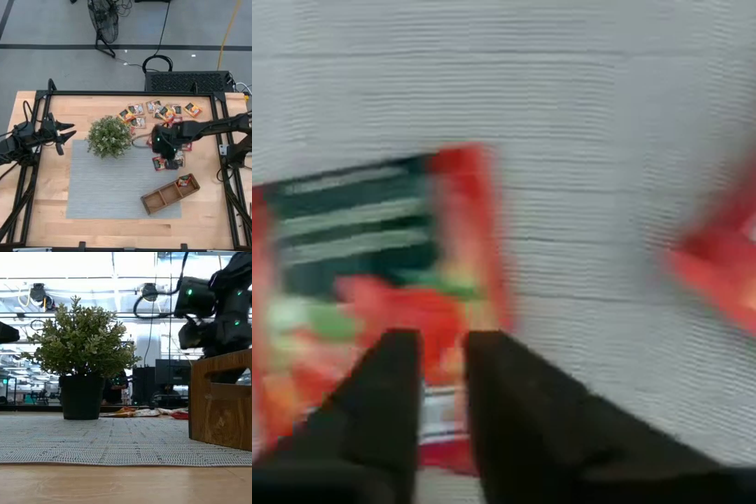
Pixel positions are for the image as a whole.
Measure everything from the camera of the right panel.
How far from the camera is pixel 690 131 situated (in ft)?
0.468

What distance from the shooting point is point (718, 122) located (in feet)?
0.469

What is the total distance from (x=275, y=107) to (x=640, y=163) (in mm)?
86

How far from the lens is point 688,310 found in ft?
0.478

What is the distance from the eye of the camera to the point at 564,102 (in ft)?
0.461

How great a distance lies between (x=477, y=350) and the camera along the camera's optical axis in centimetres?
9.6

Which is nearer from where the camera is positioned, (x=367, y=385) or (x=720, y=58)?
(x=367, y=385)

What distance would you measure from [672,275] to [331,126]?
0.086 metres

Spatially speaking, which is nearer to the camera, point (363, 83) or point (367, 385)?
point (367, 385)

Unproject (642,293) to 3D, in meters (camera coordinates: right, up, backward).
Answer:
(0.030, -0.009, -0.145)

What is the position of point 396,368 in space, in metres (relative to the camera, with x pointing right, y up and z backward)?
(-0.015, -0.016, -0.083)

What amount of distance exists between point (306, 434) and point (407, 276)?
0.261 ft

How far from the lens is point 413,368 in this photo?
0.276 feet

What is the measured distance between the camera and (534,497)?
2.90 inches

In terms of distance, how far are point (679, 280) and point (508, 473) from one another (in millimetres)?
77

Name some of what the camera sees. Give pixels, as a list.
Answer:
- red sachet (425,431)

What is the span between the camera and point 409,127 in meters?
0.139
